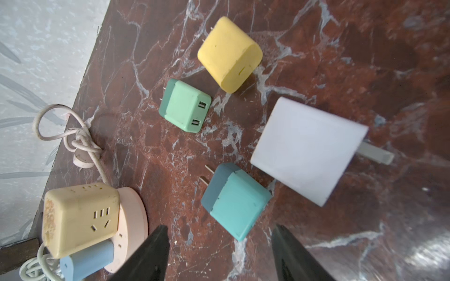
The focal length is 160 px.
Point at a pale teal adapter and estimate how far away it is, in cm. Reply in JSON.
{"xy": [235, 199], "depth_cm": 12.3}
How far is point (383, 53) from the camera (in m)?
0.101
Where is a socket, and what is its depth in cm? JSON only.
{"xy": [80, 220], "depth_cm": 16.9}
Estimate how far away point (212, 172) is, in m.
0.167
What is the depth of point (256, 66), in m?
0.144
